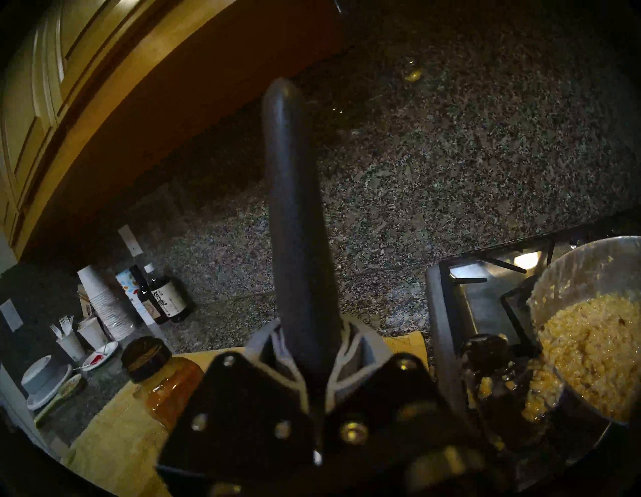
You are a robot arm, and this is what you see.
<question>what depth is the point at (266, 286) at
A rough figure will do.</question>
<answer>27 inches</answer>
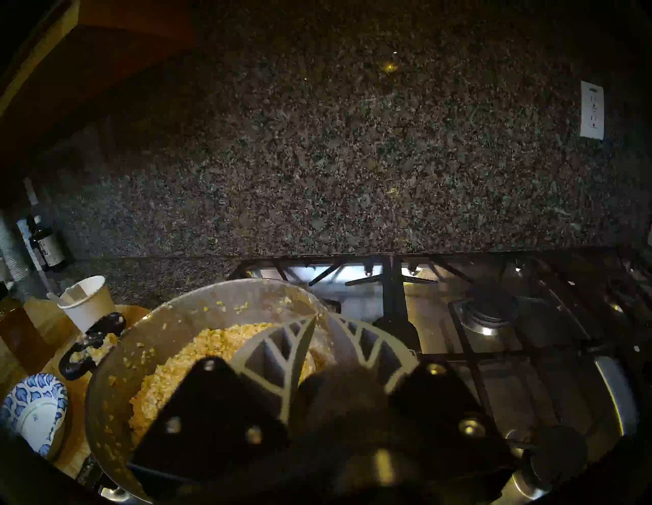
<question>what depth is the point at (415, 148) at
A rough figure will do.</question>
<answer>17 inches</answer>
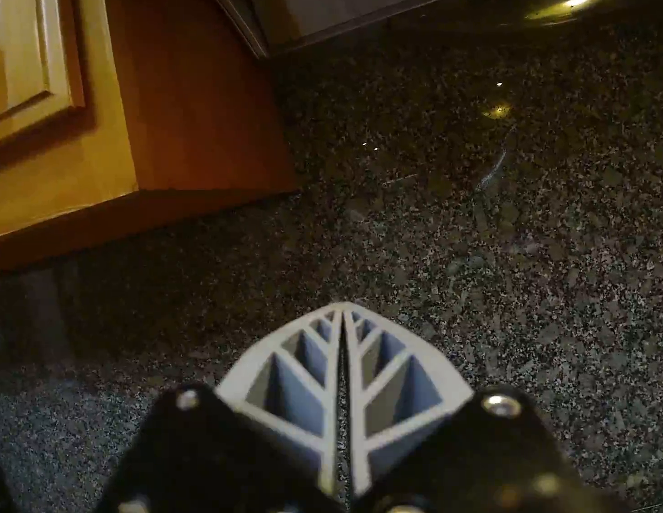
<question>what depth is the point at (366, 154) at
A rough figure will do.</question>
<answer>20 inches</answer>
